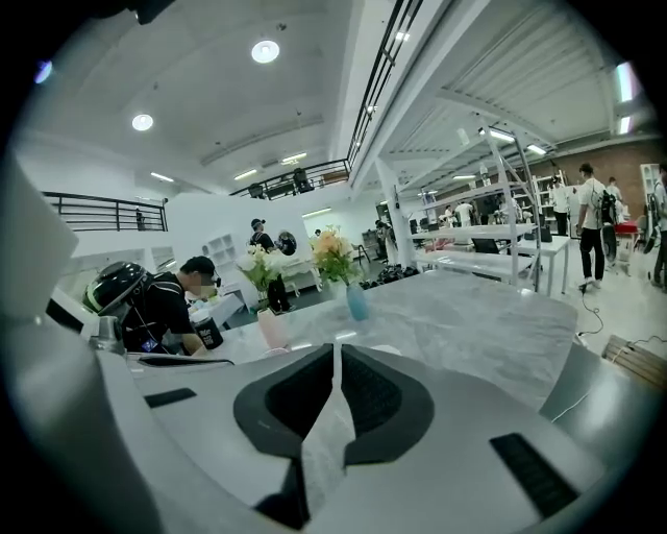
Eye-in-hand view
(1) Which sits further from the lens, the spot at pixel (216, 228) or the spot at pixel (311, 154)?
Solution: The spot at pixel (311, 154), I'd say.
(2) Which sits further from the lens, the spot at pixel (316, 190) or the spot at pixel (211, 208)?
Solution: The spot at pixel (316, 190), I'd say.
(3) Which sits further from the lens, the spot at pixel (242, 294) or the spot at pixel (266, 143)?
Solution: The spot at pixel (266, 143), I'd say.
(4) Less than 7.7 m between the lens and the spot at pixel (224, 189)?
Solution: yep
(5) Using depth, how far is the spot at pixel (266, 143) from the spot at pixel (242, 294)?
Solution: 5.29 m or so.
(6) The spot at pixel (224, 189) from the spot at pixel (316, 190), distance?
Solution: They're about 3.58 m apart.
